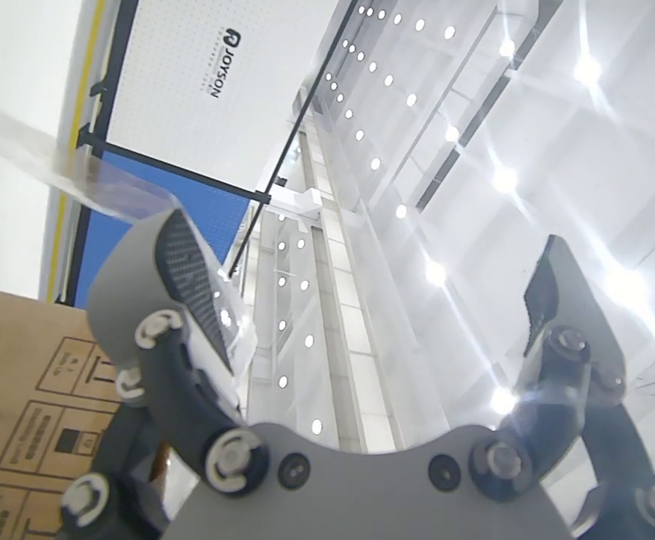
(1) The surface at (535, 417) nearer to the lens than the surface at (157, 314)? True or false?
Solution: true
(2) farther from camera: the surface at (7, 71) than the surface at (219, 500)? True or false?
Solution: true
(3) Depth reading at the surface at (222, 109)?
Solution: 213.5 centimetres
